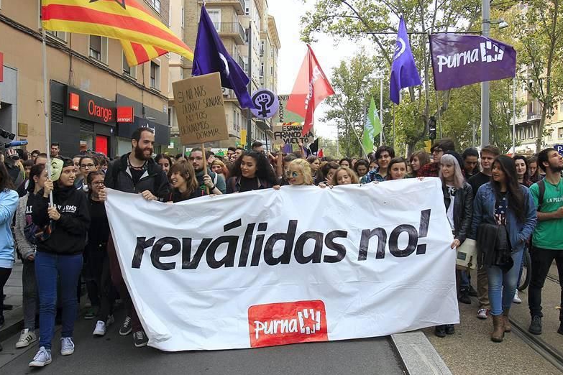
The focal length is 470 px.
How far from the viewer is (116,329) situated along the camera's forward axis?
5.31 metres

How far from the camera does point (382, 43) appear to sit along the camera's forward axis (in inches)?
863

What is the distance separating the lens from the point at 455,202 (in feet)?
17.1

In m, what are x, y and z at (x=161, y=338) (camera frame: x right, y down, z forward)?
(-1.10, 1.38, 4.40)

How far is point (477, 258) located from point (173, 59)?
123ft

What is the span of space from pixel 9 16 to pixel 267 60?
59.7m

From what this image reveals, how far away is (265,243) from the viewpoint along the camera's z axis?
4.81m

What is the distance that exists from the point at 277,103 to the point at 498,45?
4.66 meters

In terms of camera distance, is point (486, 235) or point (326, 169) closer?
point (486, 235)

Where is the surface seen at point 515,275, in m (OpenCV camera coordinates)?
(2.34, 0.88, 4.71)

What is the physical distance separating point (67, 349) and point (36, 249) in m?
1.01

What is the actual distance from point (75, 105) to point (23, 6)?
3544mm

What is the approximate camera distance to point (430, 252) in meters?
4.87

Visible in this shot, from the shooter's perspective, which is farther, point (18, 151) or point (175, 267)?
point (18, 151)

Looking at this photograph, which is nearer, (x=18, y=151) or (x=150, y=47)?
(x=150, y=47)

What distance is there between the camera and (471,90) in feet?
120

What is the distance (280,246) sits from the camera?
15.8ft

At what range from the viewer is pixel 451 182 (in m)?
5.41

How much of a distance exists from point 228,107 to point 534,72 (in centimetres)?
2639

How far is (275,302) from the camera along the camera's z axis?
185 inches

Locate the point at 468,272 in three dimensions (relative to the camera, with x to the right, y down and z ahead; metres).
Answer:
(2.42, 1.10, 6.11)

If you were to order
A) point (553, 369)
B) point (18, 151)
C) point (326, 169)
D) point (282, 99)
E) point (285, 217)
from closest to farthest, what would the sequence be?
point (553, 369) < point (285, 217) < point (326, 169) < point (18, 151) < point (282, 99)

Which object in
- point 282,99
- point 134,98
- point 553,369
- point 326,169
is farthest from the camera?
point 282,99
